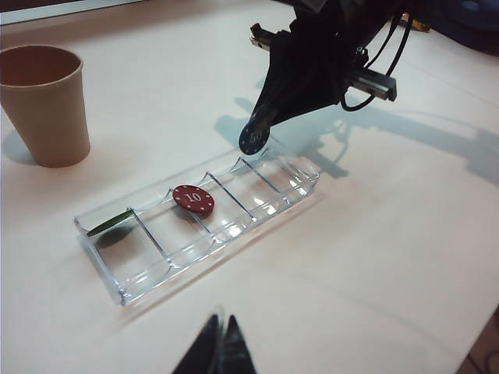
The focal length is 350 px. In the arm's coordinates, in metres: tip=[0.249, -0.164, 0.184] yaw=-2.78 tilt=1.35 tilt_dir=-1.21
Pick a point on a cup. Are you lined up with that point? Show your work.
Cup: at (42, 101)
Going straight down, the gripper lands: below the picture
Error right in the picture ≈ -0.164 m
Error up in the picture ≈ 0.210 m
Picture right, in the arm's axes = (cos(yaw), sin(yaw)) = (cos(-2.78), sin(-2.78)) = (-0.935, -0.354)
Picture up, in the arm's axes = (-sin(yaw), cos(yaw)) = (0.354, -0.935)
Move = error right × picture right + error up × picture up = -0.164 × (-0.935, -0.354) + 0.210 × (0.354, -0.935) = (0.228, -0.138) m
New position = tip + move = (0.249, -0.164) + (0.228, -0.138) = (0.477, -0.302) m
Length of the move = √(0.228² + (-0.138)²) = 0.267 m
Lined up (within 0.02 m)? 0.267 ≥ 0.02, so no
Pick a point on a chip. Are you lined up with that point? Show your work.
Chip: at (254, 139)
Going straight down, the gripper lands: below the picture
Error right in the picture ≈ 0.007 m
Error up in the picture ≈ 0.247 m
Picture right, in the arm's axes = (cos(yaw), sin(yaw)) = (cos(-2.78), sin(-2.78)) = (-0.935, -0.354)
Picture up, in the arm's axes = (-sin(yaw), cos(yaw)) = (0.354, -0.935)
Move = error right × picture right + error up × picture up = 0.007 × (-0.935, -0.354) + 0.247 × (0.354, -0.935) = (0.081, -0.233) m
New position = tip + move = (0.249, -0.164) + (0.081, -0.233) = (0.330, -0.397) m
Length of the move = √(0.081² + (-0.233)²) = 0.247 m
Lined up (within 0.02 m)? 0.247 ≥ 0.02, so no
